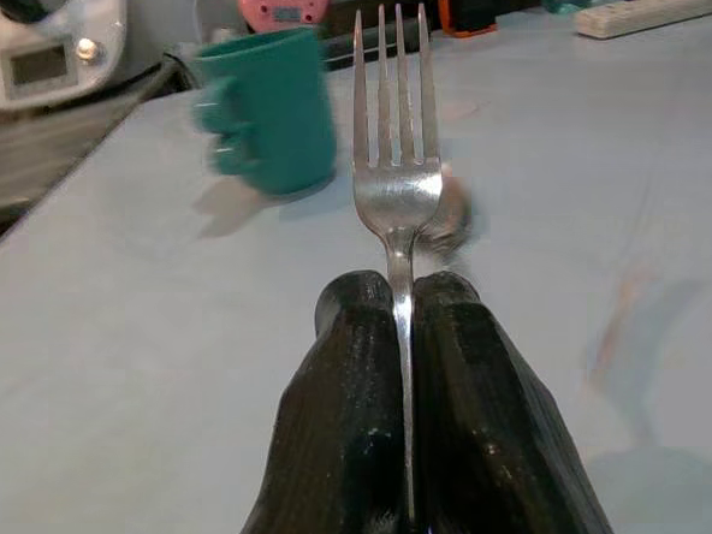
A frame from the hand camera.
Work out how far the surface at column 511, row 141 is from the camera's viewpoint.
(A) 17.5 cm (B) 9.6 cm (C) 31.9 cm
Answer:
C
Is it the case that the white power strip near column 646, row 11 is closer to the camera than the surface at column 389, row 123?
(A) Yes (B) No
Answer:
B
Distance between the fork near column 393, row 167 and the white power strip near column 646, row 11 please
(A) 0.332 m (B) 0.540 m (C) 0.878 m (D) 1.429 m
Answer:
B
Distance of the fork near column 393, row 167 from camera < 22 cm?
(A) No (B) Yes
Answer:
B
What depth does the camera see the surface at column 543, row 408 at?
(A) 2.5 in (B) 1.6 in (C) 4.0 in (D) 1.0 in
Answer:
A
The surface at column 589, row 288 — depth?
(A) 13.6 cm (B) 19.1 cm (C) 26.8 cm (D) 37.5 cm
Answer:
B
